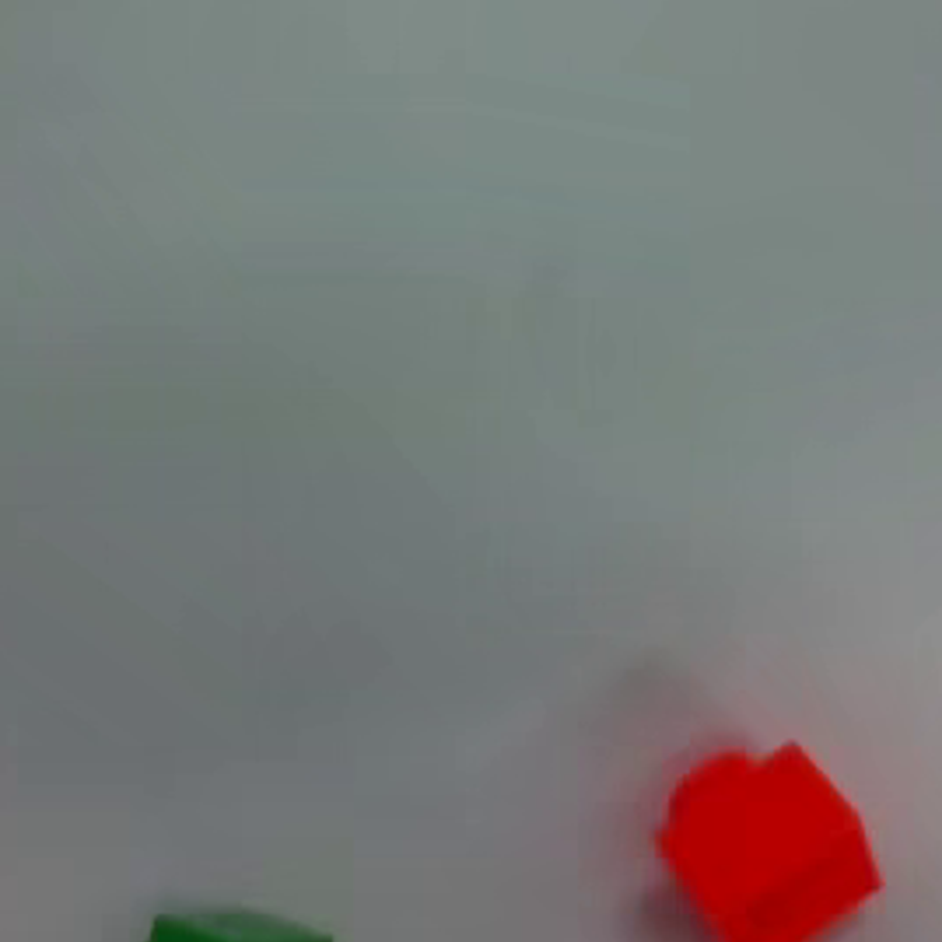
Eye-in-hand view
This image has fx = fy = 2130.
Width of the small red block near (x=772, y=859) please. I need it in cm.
1.6 cm
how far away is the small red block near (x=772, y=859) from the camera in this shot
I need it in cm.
18.5 cm
